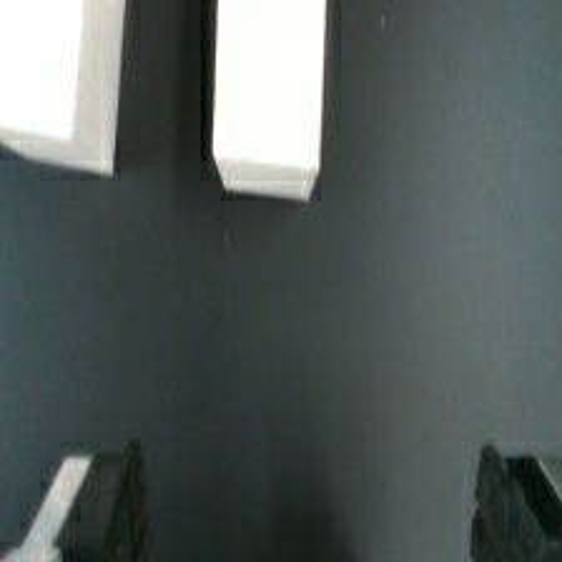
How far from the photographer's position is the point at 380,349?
0.143 metres

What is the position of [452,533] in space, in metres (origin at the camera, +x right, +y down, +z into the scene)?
(0.060, 0.052, 0.142)

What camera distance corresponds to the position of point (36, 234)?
0.455 ft

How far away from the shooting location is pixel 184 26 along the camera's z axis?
0.469 feet

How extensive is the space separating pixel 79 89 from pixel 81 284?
4.3 centimetres

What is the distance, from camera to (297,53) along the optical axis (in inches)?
4.38

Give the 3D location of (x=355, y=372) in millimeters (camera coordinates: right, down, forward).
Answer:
(25, 19, 143)

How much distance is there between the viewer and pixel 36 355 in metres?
0.137

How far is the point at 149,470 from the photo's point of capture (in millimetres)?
138

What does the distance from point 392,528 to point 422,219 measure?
63 mm

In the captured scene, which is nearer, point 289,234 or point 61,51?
point 61,51

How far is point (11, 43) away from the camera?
10.9cm

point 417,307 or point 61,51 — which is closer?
point 61,51

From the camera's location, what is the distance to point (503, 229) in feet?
0.482

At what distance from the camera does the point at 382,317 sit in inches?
5.66

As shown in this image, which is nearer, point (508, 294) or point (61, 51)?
point (61, 51)

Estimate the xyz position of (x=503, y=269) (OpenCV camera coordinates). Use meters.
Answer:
(0.080, -0.001, 0.146)

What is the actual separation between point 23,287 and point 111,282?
0.030m

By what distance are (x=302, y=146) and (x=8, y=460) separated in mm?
117

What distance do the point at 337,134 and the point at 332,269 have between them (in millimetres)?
28

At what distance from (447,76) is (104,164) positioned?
12.4 cm
